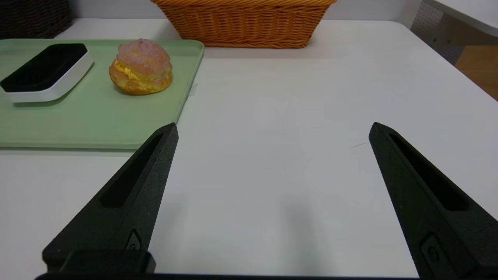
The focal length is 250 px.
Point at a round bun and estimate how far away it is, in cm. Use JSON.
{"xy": [141, 74], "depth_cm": 31.6}
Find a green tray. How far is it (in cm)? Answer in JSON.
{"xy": [97, 118], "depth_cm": 30.0}
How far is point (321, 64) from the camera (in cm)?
40.6
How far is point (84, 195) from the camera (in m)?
0.220
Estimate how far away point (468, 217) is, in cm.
6.9
